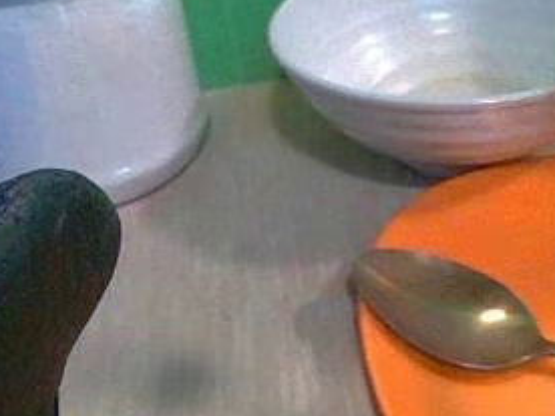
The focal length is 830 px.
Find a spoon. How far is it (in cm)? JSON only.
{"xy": [461, 316], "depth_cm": 24.8}
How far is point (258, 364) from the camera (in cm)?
27.3
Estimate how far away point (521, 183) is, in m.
0.31
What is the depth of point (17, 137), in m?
0.34
